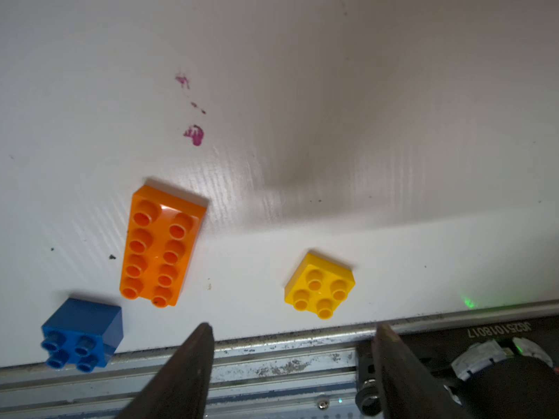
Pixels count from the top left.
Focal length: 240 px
Prompt: Determine the distance from pixel (331, 145) to pixel (132, 152).
(A) 14.7 centimeters
(B) 22.2 centimeters
(C) 9.8 centimeters
(D) 33.4 centimeters
Response: C

Prompt: Determine the distance from pixel (203, 152) to pixel (551, 243).
(A) 21.6 centimeters
(B) 47.1 centimeters
Response: A

Prompt: Determine the distance from pixel (215, 17) to pixel (153, 381).
(A) 48.6 centimeters
(B) 98.6 centimeters
(C) 11.8 centimeters
(D) 24.0 centimeters
Response: C

Prompt: Is pixel (203, 152) at a shallower depth than pixel (215, 17)?
(A) Yes
(B) No
Response: B

Prompt: From this vantage point, how far off is pixel (132, 152)?
(A) 8.2 centimeters
(B) 11.8 centimeters
Response: B

Prompt: Depth to pixel (331, 145), please.
(A) 4.0 centimeters
(B) 11.6 centimeters
(C) 6.8 centimeters
Response: B

